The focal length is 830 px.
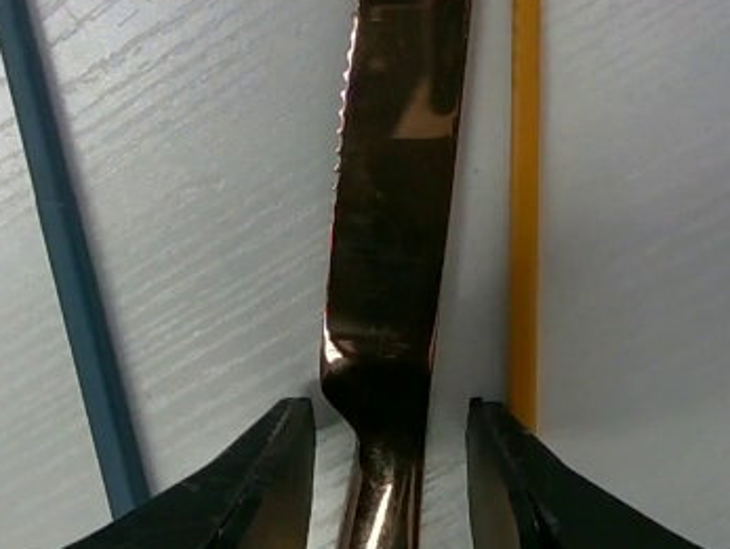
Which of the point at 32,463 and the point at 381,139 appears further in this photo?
the point at 32,463

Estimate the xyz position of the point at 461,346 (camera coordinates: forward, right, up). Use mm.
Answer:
(144, 17, -13)

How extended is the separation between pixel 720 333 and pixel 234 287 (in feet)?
0.28

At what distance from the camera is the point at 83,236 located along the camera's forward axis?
0.475 feet

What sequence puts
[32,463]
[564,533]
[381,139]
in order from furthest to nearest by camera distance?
[32,463] → [381,139] → [564,533]

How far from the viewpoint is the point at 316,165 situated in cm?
13.8

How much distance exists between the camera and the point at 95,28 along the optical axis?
135mm

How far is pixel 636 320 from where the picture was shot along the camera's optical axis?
0.14 m

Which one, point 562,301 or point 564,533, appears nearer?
point 564,533

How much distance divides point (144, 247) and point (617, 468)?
93mm

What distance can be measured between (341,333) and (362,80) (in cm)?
4.2

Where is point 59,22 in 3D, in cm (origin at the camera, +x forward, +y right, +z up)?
(13.5, -4.9, 4.1)

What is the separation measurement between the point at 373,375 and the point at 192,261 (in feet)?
0.12

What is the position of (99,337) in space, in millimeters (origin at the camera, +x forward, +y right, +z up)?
(149, -47, -11)

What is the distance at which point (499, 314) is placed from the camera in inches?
5.59

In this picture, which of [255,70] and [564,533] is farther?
[255,70]

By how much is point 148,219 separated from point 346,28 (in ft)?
0.15

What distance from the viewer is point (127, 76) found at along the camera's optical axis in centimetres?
13.7

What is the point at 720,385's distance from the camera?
142mm

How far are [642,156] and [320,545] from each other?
0.09 metres

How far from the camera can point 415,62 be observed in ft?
0.43

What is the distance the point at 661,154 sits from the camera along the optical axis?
0.434ft

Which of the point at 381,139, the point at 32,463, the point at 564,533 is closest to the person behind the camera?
the point at 564,533
